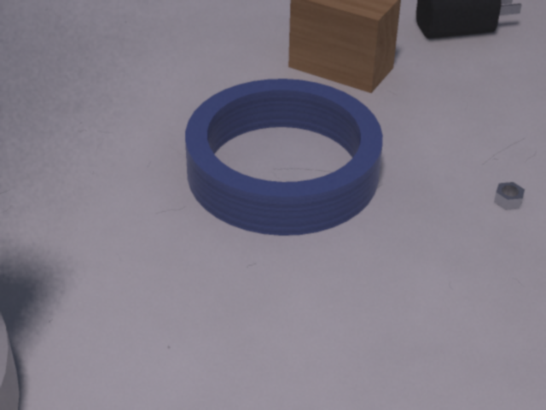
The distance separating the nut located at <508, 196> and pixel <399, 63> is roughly 135 millimetres.
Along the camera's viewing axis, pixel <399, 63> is 575 millimetres out.
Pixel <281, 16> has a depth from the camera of 615 millimetres.
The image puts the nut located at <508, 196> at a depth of 473 millimetres.
